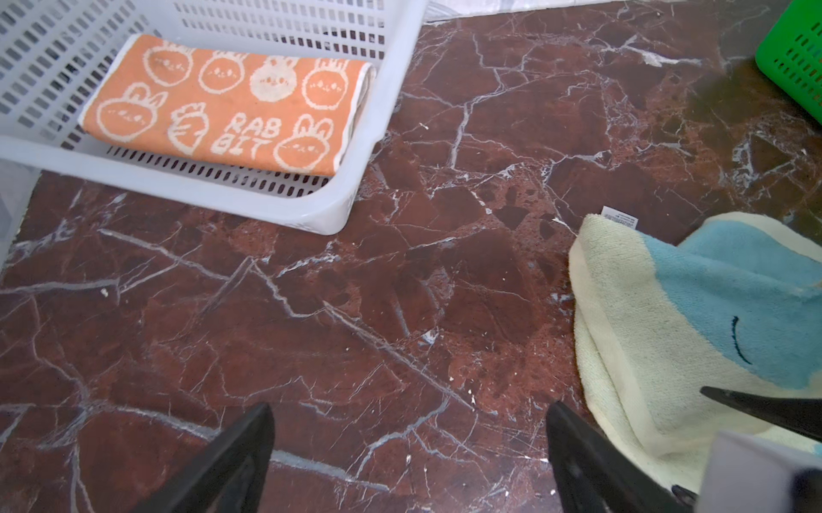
between the white basket near 78,41 and the towel near 695,314, the one farther from the fingertips is the white basket.
The correct sideways move for the gripper to avoid the salmon-pink cloth near 224,107 is to the right.
Considering only the image's vertical axis, the way the salmon-pink cloth near 224,107 lies from the towel near 695,314 is up.
